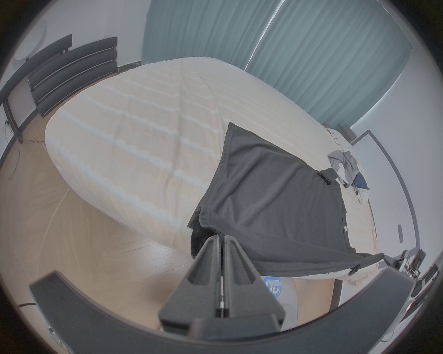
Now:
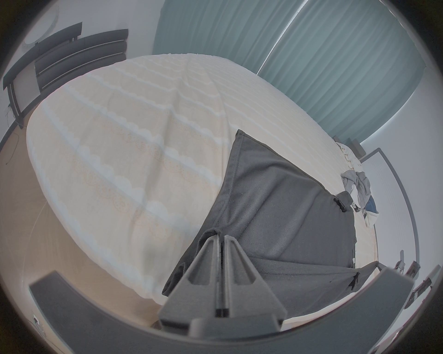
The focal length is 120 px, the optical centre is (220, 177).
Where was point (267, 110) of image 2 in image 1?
[253, 104]
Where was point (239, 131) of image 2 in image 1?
[230, 123]
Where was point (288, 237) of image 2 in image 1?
[272, 193]
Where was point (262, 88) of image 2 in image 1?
[250, 84]
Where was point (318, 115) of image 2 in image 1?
[308, 103]
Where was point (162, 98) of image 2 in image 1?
[169, 103]
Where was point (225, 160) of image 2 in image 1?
[221, 144]
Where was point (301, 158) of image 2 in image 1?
[284, 141]
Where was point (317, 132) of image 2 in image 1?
[304, 119]
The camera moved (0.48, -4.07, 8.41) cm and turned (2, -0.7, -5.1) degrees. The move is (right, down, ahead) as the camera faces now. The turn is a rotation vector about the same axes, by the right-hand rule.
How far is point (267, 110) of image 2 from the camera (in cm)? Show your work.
In image 1: (253, 104)
Lens distortion: too large to triangulate
Depth by eye ≈ 40.5 cm
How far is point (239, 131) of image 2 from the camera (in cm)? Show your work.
In image 1: (230, 123)
Lens distortion: small
Corrected for the turn = (230, 123) rotated by (-2, 0.7, 5.1) degrees = (236, 129)
Parallax in x = 236 − 239 = -3 px, too small to triangulate
Depth by eye ≈ 24.0 cm
